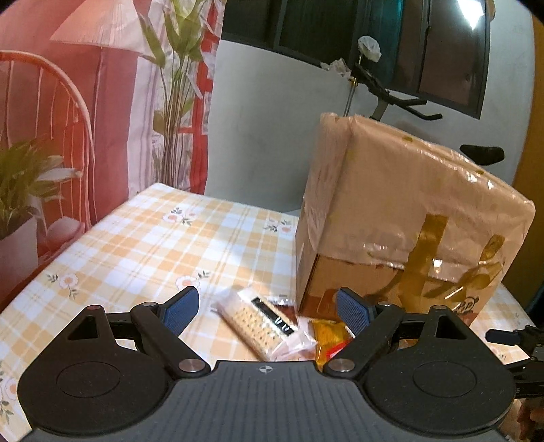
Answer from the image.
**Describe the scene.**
A black two-fingered gripper reaches over a pale, dotted surface with several colourful packet-like items on it. A big brown cardboard box stands behind them on the right. Leafy plants, a pale wall and a dark window or screen are in the background.

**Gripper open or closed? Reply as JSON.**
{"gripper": "open"}

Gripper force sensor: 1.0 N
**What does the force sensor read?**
The gripper force sensor reads 1.0 N.

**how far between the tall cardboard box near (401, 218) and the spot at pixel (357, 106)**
165.0 cm

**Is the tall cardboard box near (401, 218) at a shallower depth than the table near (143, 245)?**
Yes

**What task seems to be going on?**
Picking up small packets

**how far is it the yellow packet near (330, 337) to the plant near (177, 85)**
64.3 cm

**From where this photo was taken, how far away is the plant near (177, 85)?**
54.8 cm

